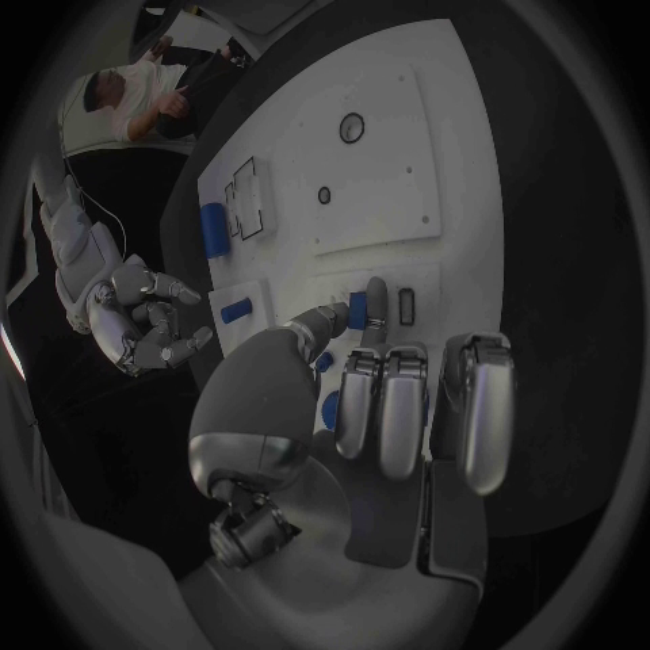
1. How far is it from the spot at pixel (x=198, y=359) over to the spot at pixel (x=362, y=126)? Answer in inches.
22.7 in
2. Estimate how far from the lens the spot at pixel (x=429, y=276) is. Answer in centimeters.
12.1 cm
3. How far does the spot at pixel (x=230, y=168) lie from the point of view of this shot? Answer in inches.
7.7 in
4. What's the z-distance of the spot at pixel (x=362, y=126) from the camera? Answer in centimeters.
10.9 cm
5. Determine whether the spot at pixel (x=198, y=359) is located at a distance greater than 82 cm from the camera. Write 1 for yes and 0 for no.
0
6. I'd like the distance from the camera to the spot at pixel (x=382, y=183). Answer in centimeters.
11.7 cm
